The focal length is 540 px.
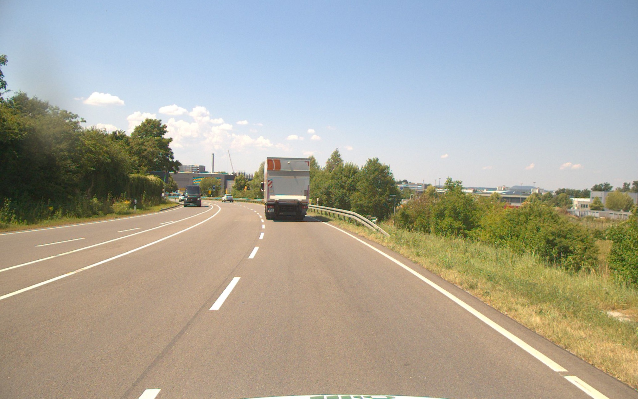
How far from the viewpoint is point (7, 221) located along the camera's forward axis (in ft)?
82.6

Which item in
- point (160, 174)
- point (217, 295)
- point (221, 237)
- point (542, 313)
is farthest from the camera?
point (160, 174)

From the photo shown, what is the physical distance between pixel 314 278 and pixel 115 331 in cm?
470

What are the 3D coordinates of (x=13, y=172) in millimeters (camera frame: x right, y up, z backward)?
(-17811, 1292, -30733)

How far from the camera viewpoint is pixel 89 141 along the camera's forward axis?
39257 millimetres

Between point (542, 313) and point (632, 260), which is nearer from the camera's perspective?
point (542, 313)

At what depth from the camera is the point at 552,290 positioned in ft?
28.8

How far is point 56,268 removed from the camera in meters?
11.3

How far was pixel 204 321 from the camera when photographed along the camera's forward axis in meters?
6.67

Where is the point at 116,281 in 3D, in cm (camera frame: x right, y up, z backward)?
(-380, -148, -982)

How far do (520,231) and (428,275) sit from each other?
76.3ft

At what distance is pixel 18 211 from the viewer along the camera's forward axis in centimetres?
2721

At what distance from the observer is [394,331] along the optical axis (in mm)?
6317

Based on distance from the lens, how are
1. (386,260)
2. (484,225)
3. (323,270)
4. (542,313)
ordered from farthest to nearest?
(484,225) → (386,260) → (323,270) → (542,313)

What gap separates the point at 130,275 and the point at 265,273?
8.53 ft

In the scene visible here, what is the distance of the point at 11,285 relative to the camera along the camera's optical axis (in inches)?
358

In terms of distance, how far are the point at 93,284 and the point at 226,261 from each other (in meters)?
3.92

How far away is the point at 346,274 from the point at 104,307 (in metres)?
4.88

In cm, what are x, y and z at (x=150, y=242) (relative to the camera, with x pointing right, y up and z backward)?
(-571, -145, -1766)

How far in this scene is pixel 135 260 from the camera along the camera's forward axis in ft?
42.2

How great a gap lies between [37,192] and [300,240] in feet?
74.6

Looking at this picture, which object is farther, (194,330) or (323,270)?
(323,270)

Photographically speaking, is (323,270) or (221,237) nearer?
(323,270)
